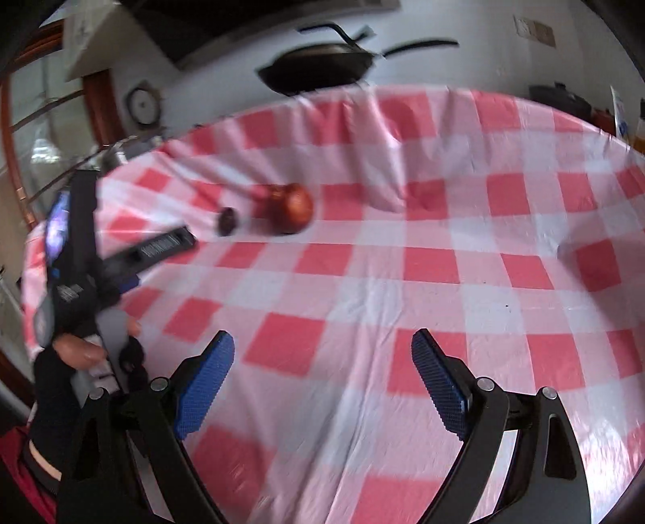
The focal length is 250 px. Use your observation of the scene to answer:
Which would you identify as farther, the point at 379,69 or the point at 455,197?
the point at 379,69

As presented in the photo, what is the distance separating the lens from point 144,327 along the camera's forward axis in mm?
228

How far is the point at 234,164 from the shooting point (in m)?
0.338

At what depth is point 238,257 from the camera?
306 mm

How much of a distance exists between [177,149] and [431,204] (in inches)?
16.43

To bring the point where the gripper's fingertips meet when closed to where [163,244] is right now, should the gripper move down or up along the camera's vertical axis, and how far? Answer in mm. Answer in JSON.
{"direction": "up", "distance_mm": 55}

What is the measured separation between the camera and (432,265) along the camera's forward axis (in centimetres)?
23.4

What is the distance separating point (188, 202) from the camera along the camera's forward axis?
0.355 m

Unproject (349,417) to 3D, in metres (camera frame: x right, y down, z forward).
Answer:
(0.016, 0.094, 0.136)

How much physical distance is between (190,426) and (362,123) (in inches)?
11.86

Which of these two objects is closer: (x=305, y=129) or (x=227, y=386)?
(x=227, y=386)

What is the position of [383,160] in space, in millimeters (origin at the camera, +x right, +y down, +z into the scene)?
(70, -128, 271)

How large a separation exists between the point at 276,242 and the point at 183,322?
15.4 cm

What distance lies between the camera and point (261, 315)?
8.69 inches

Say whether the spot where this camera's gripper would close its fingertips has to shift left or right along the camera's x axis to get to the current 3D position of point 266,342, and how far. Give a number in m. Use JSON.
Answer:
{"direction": "left", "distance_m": 0.049}

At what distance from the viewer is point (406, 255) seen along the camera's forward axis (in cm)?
25.2

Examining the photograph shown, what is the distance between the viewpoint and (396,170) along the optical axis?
0.277m

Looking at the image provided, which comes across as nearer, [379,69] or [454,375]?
[454,375]

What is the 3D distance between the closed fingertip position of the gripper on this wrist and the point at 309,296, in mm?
102

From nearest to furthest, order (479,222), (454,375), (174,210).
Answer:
1. (454,375)
2. (479,222)
3. (174,210)

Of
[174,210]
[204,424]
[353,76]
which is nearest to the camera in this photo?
[204,424]

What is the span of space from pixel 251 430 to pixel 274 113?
0.337 metres

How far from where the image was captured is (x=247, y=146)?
0.316 meters

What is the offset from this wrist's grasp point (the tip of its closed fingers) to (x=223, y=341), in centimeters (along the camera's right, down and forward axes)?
(-4.5, -0.4, -3.0)

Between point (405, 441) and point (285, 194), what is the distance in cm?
28.4

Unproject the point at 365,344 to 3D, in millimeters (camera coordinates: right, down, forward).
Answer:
(30, 57, 178)
